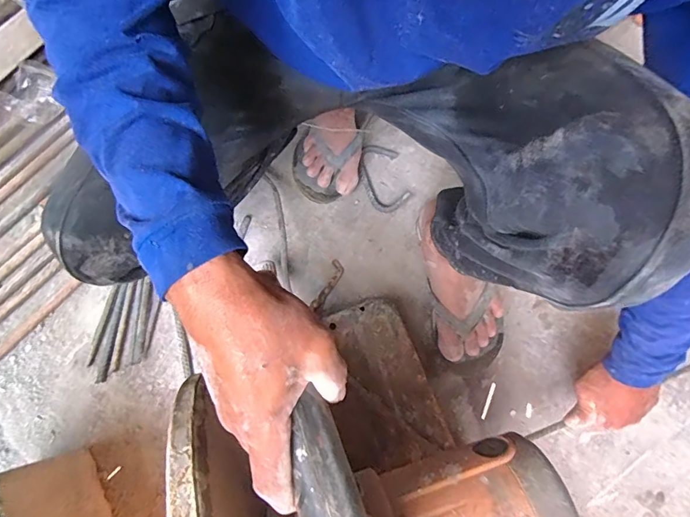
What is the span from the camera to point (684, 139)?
227 mm

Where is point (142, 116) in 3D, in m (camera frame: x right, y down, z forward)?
(-0.112, -0.078, 0.239)

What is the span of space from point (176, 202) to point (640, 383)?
22.05 inches

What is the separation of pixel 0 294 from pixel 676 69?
0.84 meters

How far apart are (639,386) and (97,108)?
0.61m

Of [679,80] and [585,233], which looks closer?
[585,233]

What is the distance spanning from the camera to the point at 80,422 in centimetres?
62.5

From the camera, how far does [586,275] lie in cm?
26.4

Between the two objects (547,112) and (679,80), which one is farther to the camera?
(679,80)

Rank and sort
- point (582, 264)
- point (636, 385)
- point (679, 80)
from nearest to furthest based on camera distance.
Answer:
1. point (582, 264)
2. point (679, 80)
3. point (636, 385)

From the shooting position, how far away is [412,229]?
2.359 ft

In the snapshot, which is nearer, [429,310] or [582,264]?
[582,264]

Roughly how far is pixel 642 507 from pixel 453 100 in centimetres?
63.7

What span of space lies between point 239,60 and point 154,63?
19.8 centimetres

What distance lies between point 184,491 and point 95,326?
1.595 ft

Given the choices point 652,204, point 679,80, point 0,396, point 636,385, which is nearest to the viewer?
point 652,204

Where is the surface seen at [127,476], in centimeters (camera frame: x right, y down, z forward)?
(-30.4, 30.4, 60.5)

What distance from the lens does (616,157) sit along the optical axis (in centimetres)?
23.0

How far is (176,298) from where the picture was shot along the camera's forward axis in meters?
0.24

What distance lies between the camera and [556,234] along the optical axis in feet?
0.82

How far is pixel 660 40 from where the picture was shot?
0.994ft

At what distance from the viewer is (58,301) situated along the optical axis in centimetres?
65.7

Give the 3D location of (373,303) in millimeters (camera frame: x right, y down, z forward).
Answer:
(39, 62, 613)
